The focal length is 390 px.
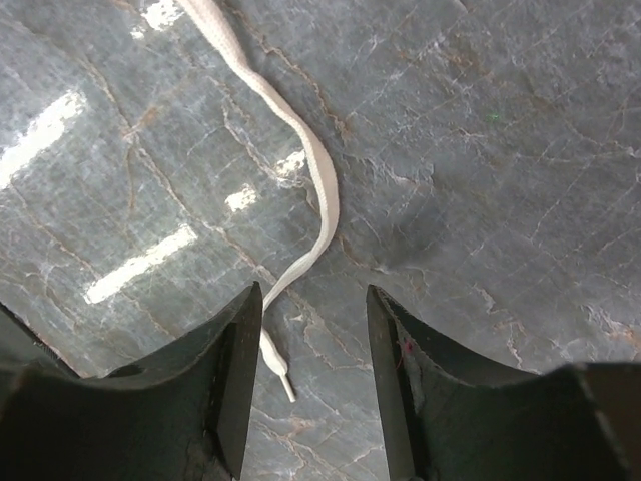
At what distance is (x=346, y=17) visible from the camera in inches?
4.69

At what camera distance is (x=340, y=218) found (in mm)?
151

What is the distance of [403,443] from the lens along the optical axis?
8.7cm

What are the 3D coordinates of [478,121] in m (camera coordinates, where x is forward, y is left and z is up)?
(0.126, -0.052, 0.039)

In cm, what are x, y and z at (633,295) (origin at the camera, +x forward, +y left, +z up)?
(14.4, -11.7, -2.0)

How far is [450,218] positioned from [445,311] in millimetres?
42

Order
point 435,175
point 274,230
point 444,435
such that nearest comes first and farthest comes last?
point 444,435, point 435,175, point 274,230

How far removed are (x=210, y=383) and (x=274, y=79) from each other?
0.099 m

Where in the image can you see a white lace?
(319, 195)

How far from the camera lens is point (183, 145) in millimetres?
149

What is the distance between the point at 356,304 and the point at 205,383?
101 mm

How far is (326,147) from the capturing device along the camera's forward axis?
139 mm

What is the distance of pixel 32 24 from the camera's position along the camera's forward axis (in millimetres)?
138

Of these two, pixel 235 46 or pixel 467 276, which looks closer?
pixel 235 46

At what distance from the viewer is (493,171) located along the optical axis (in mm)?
133

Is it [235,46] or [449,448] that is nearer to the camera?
[449,448]

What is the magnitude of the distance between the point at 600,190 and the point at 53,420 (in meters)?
0.154

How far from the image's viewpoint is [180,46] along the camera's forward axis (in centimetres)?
13.2

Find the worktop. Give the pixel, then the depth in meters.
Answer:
(481, 180), 0.135 meters
